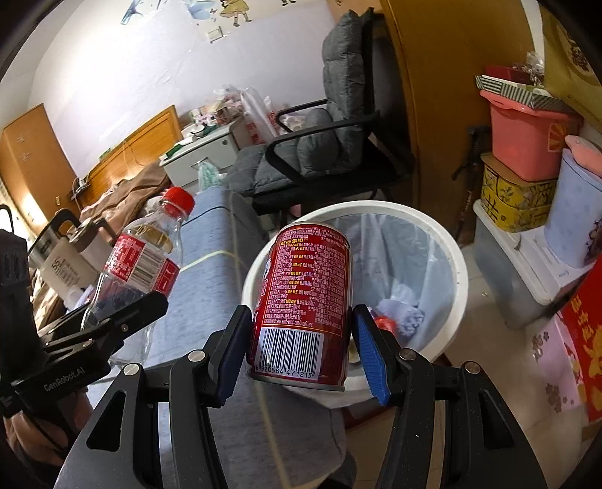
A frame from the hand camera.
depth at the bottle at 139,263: 0.133m
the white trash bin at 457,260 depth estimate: 0.194m
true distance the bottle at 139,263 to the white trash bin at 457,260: 0.277m
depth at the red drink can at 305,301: 0.101m
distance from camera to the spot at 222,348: 0.082m
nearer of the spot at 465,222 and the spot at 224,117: the spot at 465,222
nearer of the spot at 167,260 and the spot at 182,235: the spot at 167,260
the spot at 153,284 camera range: 0.138m
